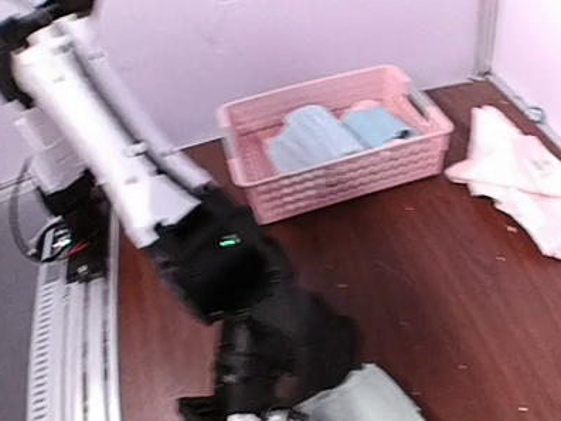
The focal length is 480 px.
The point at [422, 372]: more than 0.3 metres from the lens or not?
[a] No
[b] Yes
b
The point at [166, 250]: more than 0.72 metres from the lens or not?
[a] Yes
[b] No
b
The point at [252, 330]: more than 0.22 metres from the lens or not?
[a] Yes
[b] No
a
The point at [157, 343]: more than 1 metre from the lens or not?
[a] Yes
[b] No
b
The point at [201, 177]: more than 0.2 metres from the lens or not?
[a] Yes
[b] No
a
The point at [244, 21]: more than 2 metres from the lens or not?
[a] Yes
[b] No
b
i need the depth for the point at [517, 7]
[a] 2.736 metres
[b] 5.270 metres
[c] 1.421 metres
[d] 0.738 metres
d
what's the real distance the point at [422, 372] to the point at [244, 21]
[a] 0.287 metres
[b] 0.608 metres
b
